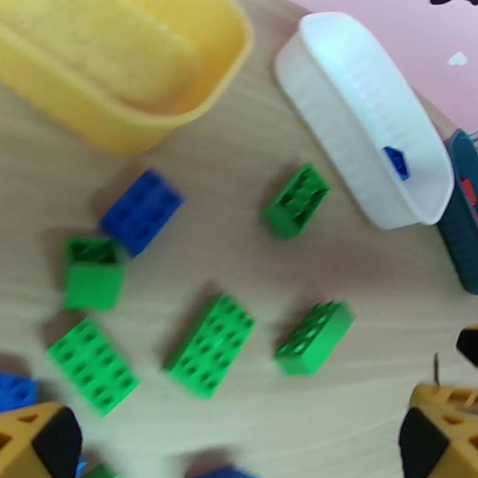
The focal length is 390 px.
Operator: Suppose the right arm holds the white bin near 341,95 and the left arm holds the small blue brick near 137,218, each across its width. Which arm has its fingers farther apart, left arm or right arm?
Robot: right arm
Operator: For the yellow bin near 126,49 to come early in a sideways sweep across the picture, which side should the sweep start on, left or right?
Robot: left
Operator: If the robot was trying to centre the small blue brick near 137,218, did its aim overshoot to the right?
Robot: yes
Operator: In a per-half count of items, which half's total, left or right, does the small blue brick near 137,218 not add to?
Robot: right
